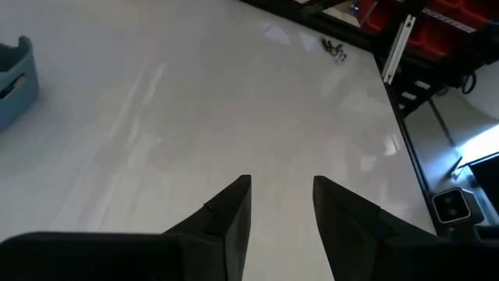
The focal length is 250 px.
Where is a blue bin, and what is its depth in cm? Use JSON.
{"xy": [18, 70], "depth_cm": 23.7}
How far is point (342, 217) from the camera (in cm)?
7.4
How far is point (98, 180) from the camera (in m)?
0.258
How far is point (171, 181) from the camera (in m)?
0.284
